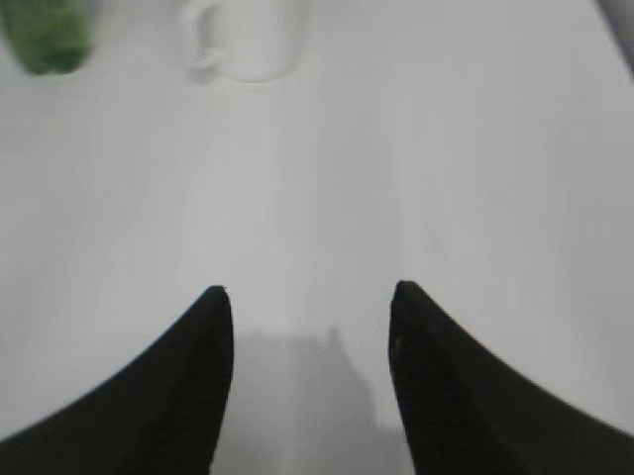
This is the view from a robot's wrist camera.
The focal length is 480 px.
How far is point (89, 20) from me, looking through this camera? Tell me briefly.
Maybe 43.5 centimetres.
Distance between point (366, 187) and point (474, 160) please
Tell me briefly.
roughly 8.3 centimetres
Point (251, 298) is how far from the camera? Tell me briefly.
Looks like 28.7 centimetres.
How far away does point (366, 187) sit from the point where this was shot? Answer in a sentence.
It's about 33.5 centimetres away.
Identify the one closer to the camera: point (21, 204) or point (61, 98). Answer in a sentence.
It looks like point (21, 204) is nearer.
